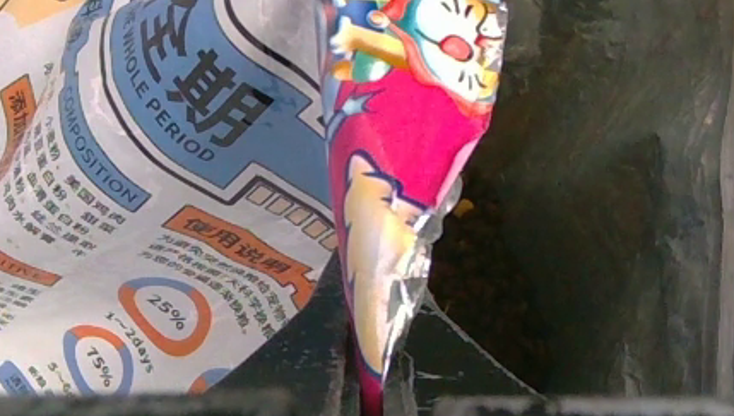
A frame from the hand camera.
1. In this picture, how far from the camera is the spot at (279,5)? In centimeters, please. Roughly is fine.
12 cm
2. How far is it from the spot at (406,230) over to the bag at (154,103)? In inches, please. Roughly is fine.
3 in
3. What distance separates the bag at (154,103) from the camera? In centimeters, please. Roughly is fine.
14 cm
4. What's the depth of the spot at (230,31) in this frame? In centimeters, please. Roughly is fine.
13 cm
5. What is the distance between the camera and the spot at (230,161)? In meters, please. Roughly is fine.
0.14 m
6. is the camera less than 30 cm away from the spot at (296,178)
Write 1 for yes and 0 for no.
1
